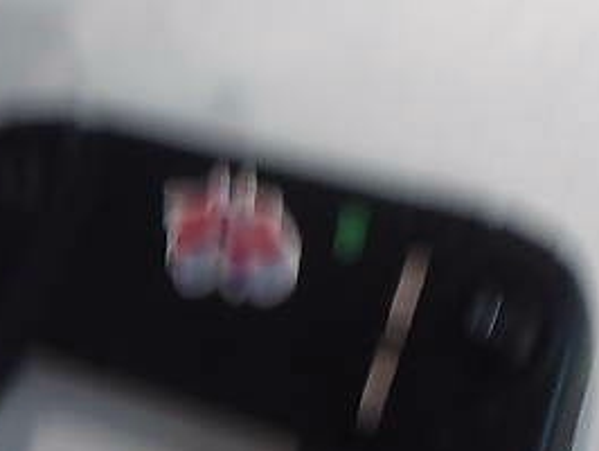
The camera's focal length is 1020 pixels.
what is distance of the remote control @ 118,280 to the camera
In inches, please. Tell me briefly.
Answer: Estimated at 13.1 inches.
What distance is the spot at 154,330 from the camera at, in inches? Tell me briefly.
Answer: Close to 12.9 inches.
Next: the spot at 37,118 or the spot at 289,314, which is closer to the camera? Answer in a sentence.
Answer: It's the spot at 289,314.
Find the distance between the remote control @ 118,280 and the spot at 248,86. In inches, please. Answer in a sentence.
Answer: It's about 3.2 inches.
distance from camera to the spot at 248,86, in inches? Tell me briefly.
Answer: Depth: 14.3 inches.
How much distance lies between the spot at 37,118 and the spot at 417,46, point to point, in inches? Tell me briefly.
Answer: Around 5.4 inches, point to point.
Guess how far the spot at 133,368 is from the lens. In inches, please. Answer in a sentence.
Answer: Its depth is about 13.0 inches.
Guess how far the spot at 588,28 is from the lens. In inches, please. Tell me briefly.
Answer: 12.2 inches from the camera.
